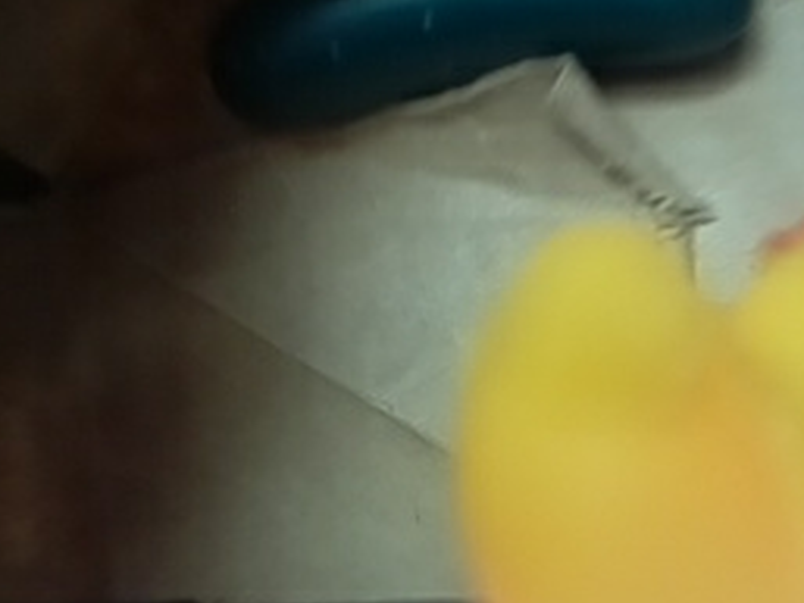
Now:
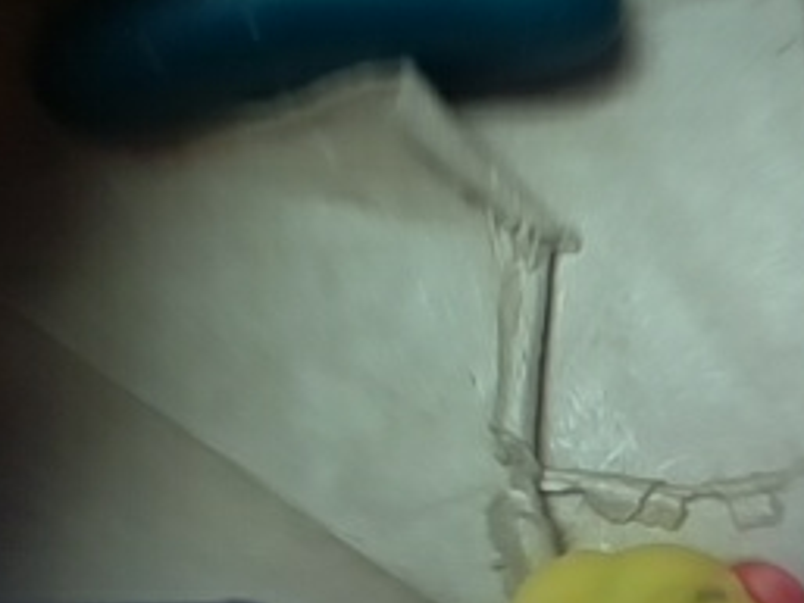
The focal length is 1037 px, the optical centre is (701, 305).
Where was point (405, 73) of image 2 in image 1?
[564, 61]
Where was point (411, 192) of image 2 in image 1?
[559, 170]
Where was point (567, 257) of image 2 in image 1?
[704, 228]
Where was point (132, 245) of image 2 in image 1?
[296, 224]
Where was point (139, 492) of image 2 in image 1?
[315, 451]
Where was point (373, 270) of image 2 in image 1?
[526, 242]
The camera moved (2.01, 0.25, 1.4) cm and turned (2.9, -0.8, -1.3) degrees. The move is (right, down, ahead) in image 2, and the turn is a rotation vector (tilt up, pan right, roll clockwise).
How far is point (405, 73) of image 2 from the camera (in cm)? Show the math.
Same point in image 1: (564, 61)
Lens distortion: small
With the camera's turn undone = (564, 61) rotated by (-2.9, 0.8, 1.3) degrees = (585, 113)
Shift in x = 585 - 405 = 180 px
Pixels from centre = 585 - 701 = -116 px
Depth = (focal length * move right - pixels from centre * move ahead) / shift = (1037 * 2.01 - (-116) * 1.4) / 180 = (2084.37 - (-162.4)) / 180 = 2246.77 / 180 = 12.5 cm
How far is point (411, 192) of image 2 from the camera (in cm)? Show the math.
Same point in image 1: (559, 170)
Lens distortion: small
With the camera's turn undone = (559, 170) rotated by (-2.9, 0.8, 1.3) degrees = (577, 220)
Shift in x = 577 - 411 = 166 px
Pixels from centre = 577 - 701 = -124 px
Depth = (focal length * move right - pixels from centre * move ahead) / shift = (1037 * 2.01 - (-124) * 1.4) / 166 = (2084.37 - (-173.6)) / 166 = 2257.97 / 166 = 13.6 cm
